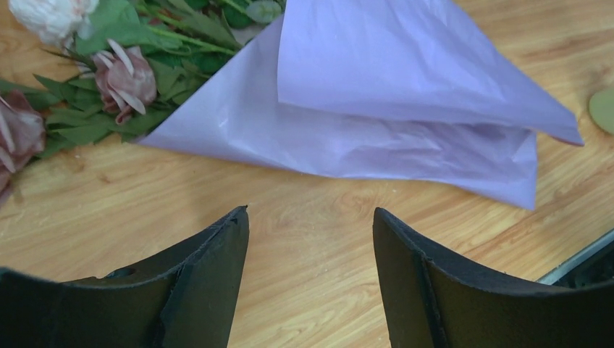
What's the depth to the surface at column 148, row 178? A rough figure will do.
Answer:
Maybe 252 millimeters.
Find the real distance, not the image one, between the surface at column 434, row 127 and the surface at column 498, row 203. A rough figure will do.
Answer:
The distance is about 139 millimeters.
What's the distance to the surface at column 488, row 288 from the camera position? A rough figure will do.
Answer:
That's 61 millimeters.
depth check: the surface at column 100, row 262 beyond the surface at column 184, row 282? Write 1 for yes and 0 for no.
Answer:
1
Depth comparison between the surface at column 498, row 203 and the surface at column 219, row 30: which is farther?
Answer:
The surface at column 498, row 203, by depth.
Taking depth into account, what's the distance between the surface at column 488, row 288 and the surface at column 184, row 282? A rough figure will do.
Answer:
Estimated: 66 millimeters.
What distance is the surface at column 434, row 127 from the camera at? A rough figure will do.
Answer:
About 302 millimeters from the camera.
